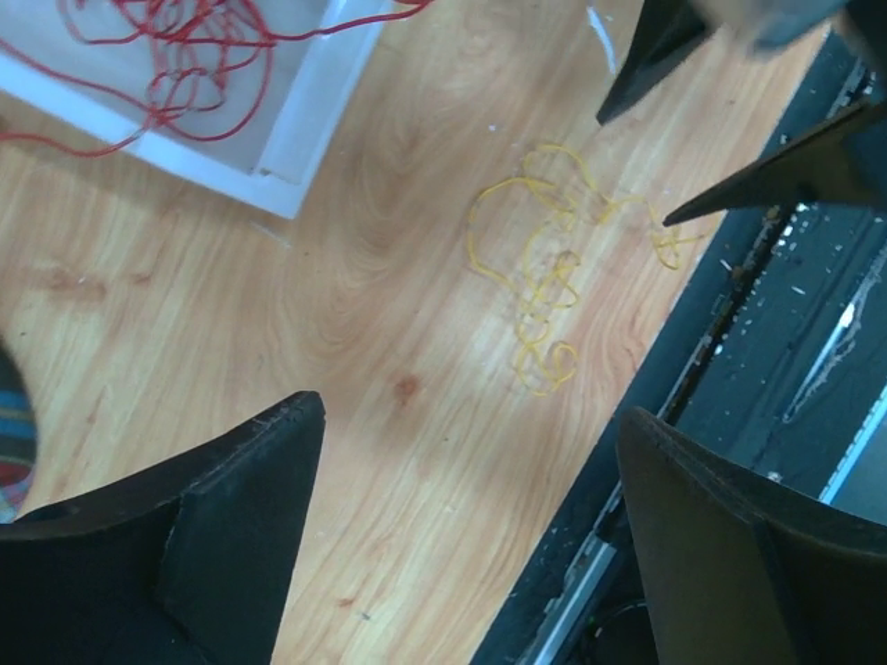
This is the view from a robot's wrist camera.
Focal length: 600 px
Tell me if the white plastic bin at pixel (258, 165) is further right than the fingers.
No.
would 10 cm of forward travel leave the gripper short of the white plastic bin
Yes.
